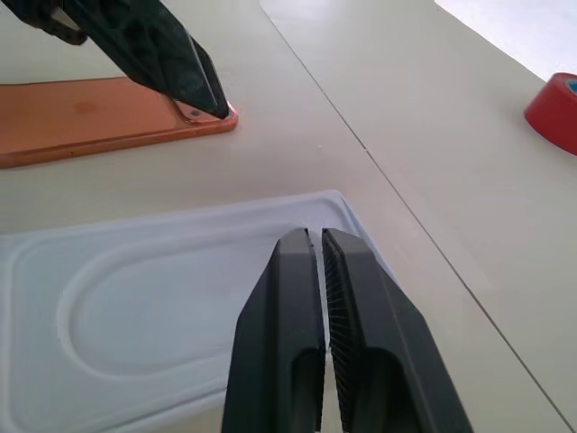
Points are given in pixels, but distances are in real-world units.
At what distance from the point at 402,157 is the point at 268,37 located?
0.23 metres

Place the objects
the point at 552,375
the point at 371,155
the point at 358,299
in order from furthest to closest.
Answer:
the point at 371,155 → the point at 552,375 → the point at 358,299

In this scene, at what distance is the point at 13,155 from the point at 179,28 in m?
0.14

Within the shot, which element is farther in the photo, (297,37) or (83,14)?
(297,37)

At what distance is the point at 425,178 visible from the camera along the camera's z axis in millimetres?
296

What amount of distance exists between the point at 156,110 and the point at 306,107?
0.444ft

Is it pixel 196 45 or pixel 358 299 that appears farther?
pixel 196 45

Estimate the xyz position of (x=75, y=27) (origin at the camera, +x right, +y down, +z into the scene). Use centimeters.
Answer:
(-9.3, -8.4, 15.7)

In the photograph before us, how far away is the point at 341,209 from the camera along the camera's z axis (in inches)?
9.45

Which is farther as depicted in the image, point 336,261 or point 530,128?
point 530,128

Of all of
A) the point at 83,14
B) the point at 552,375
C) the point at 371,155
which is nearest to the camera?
the point at 83,14

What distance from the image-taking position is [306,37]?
440mm

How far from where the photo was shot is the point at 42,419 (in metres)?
0.13

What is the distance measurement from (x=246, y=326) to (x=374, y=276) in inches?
1.06

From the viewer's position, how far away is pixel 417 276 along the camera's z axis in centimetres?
22.0

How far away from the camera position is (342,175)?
273mm

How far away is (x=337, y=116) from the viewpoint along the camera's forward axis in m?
0.33

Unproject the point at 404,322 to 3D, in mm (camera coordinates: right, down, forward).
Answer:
(22, 19, 64)

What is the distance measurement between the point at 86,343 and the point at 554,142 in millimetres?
481

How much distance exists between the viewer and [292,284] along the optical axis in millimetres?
68

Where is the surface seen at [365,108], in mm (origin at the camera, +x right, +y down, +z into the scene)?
(81, -107, 353)

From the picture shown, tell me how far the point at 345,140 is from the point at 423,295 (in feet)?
0.50

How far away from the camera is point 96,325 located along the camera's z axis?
157mm
